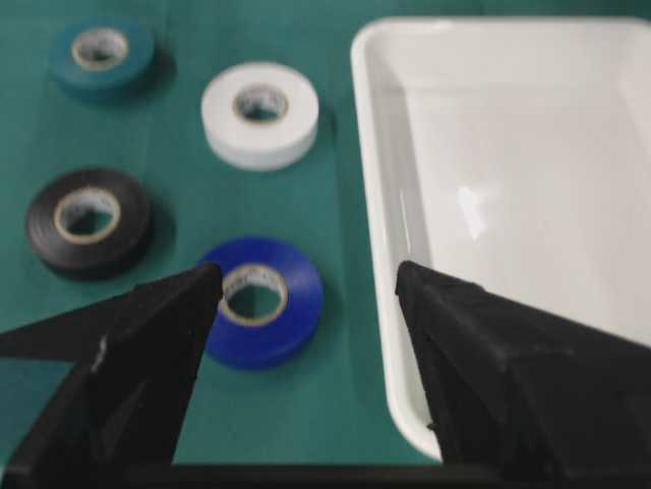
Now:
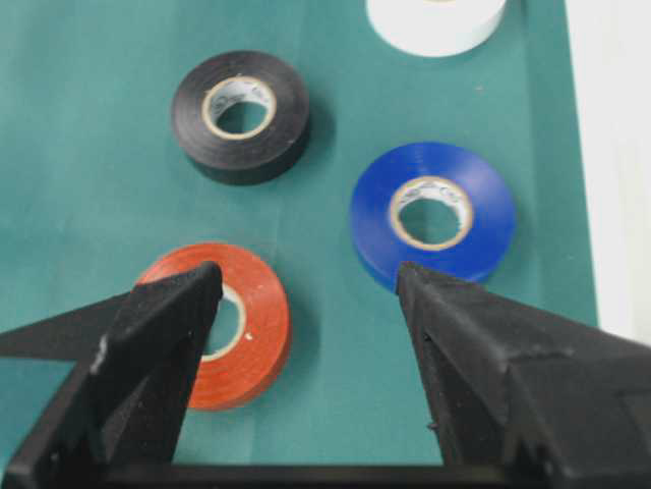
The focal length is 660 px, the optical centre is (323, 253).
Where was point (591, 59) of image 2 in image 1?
[374, 166]
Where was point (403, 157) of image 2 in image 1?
[232, 248]
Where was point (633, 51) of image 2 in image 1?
[417, 160]
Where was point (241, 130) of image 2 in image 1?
[89, 234]
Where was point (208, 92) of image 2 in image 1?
[60, 202]
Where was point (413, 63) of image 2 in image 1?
[242, 175]
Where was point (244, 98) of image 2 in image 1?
[93, 207]
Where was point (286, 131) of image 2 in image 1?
[130, 233]
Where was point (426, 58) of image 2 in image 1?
[253, 170]
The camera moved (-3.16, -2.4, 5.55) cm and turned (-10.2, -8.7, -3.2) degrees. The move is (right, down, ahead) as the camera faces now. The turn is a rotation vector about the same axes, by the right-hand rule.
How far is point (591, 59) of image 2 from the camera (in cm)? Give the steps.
In image 1: (374, 166)
Lens distortion: small
With the camera's turn undone = (374, 166) rotated by (10.2, 8.7, 3.2) degrees = (490, 44)
Parallax in x = 490 - 591 = -101 px
Pixels from centre = 490 - 323 = 167 px
Depth = (focal length × move right - pixels from centre × move ahead) / parallax = (660 × (-3.16) - 167 × 5.55) / (-101) = (-2085.6 - 926.85) / (-101) = -3012.45 / (-101) = 29.8 cm
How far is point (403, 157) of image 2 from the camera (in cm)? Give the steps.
In image 1: (232, 248)
Lens distortion: small
With the camera's turn undone = (232, 248) rotated by (10.2, 8.7, 3.2) degrees = (336, 127)
Parallax in x = 336 - 403 = -67 px
Pixels from centre = 336 - 323 = 13 px
Depth = (focal length × move right - pixels from centre × move ahead) / parallax = (660 × (-3.16) - 13 × 5.55) / (-67) = (-2085.6 - 72.15) / (-67) = -2157.75 / (-67) = 32.2 cm
